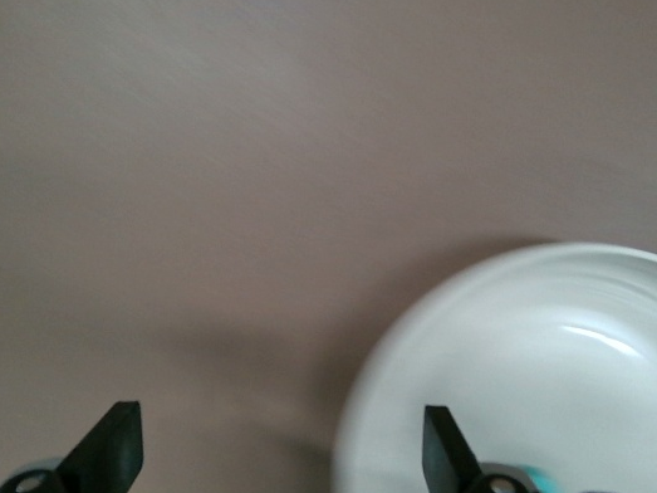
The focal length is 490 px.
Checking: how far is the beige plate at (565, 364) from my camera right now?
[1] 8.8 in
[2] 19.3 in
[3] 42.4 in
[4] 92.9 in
[1] 8.8 in
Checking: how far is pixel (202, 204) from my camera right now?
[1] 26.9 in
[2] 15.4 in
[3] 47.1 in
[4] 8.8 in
[4] 8.8 in
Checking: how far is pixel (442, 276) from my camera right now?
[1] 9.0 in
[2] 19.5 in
[1] 9.0 in
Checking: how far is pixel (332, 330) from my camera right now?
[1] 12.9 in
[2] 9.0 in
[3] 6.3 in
[2] 9.0 in
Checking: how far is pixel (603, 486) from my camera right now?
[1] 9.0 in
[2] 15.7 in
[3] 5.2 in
[1] 9.0 in
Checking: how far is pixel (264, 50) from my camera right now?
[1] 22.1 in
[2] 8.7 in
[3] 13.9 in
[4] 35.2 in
[2] 8.7 in
